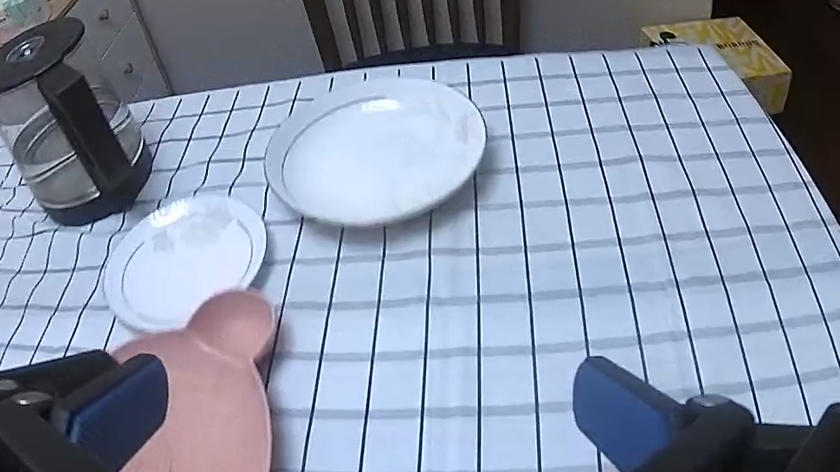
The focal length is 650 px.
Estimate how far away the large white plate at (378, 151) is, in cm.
60.2
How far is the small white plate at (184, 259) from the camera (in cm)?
58.3
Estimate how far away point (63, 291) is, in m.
0.559
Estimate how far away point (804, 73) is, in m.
1.718
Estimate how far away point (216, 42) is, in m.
1.402
